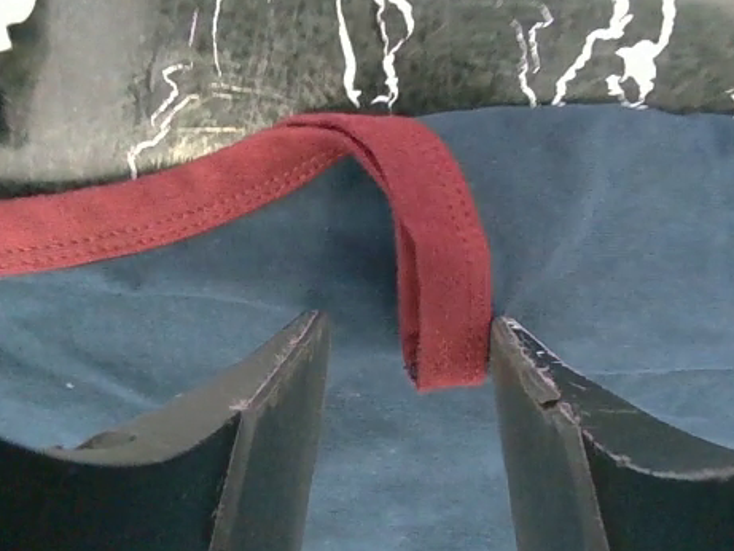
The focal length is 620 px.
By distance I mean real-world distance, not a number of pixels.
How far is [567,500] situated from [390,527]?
0.12 meters

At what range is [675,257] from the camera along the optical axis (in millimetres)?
151

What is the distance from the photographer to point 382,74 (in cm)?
15.3

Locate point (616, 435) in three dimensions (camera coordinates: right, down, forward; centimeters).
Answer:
(3.1, 2.0, 7.6)

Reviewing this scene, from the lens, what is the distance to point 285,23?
0.494 ft

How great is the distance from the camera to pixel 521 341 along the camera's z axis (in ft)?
0.41

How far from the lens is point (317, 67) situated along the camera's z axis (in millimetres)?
153

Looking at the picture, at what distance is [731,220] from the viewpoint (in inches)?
5.88

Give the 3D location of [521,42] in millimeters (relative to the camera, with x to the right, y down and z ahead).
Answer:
(38, -58, 150)

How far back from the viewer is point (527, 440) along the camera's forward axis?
0.10 metres

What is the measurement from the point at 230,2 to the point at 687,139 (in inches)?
4.63

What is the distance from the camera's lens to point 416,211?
0.14 meters

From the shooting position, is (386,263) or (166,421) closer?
(166,421)

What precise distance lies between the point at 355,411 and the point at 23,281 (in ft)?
0.30

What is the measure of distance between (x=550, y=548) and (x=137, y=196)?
116 mm

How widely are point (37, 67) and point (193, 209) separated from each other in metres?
0.05

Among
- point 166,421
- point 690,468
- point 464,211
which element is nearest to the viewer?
point 690,468

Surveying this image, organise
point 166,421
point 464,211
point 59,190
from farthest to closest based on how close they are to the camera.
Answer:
point 59,190
point 464,211
point 166,421

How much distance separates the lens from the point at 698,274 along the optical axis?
0.15 m

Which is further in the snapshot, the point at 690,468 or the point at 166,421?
the point at 166,421

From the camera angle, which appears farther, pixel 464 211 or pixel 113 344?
pixel 113 344

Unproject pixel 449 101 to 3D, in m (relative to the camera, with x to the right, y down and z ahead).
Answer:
(0.021, -0.044, 0.154)
